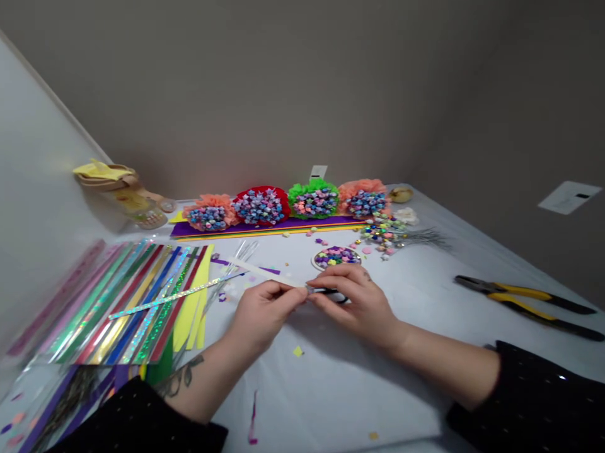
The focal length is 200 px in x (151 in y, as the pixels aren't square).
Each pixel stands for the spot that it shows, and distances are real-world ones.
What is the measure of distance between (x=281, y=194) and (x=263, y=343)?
1.115 feet

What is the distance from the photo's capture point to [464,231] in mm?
480

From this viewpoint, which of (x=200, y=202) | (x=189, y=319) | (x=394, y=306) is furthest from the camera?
(x=200, y=202)

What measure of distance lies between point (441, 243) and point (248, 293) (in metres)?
0.41

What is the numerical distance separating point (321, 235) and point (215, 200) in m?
0.25

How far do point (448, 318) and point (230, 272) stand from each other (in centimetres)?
35.4

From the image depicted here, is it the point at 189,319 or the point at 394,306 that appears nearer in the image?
the point at 189,319

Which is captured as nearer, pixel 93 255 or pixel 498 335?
pixel 498 335

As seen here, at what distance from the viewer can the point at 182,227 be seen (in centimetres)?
43.5

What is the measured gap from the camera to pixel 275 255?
39.2 cm

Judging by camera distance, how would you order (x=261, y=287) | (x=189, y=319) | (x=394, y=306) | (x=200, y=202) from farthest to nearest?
(x=200, y=202), (x=394, y=306), (x=189, y=319), (x=261, y=287)

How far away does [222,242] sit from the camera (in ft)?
1.35

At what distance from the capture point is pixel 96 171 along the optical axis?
32.1cm

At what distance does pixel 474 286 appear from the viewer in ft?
1.17

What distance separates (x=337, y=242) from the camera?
0.42 metres

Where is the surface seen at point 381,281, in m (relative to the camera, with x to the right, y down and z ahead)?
(0.135, 0.127, 0.361)

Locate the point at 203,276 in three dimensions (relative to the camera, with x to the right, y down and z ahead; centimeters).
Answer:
(-18.1, 12.2, 34.3)

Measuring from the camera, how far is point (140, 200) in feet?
1.28

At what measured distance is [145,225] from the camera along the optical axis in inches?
16.48

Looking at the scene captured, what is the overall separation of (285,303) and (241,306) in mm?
54

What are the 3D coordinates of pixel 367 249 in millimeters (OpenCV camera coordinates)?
(129, 63, 417)

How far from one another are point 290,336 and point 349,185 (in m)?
0.40
